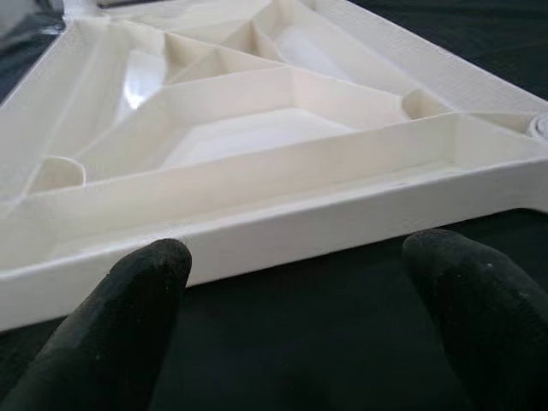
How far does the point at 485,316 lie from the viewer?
6.9cm

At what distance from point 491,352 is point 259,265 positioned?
10.3cm

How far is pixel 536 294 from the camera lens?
0.208ft

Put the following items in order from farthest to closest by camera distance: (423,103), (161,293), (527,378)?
(423,103)
(161,293)
(527,378)

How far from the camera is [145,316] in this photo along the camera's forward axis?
7.2cm

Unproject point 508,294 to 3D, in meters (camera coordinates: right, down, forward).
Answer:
(0.043, 0.017, 0.065)

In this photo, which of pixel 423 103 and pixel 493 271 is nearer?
pixel 493 271

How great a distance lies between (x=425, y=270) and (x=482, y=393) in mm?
29

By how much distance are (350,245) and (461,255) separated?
0.084 meters

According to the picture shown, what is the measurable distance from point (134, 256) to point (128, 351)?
0.023m

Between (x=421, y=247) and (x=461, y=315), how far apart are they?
21mm

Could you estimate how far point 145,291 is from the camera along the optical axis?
2.90 inches

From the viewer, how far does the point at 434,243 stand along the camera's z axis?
88 mm

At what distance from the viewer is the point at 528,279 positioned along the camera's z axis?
0.220ft

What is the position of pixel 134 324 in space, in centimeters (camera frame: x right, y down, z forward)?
(-2.8, 2.3, 6.8)

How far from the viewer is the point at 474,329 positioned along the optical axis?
72mm

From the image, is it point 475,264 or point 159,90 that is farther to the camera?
point 159,90

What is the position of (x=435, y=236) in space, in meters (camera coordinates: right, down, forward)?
(0.041, 0.008, 0.090)

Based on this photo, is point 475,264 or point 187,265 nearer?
point 475,264

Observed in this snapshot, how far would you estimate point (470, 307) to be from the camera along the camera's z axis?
73 mm

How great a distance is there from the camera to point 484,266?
0.072m

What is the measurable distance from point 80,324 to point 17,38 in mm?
584

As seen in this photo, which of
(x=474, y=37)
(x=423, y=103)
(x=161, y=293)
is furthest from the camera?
(x=474, y=37)
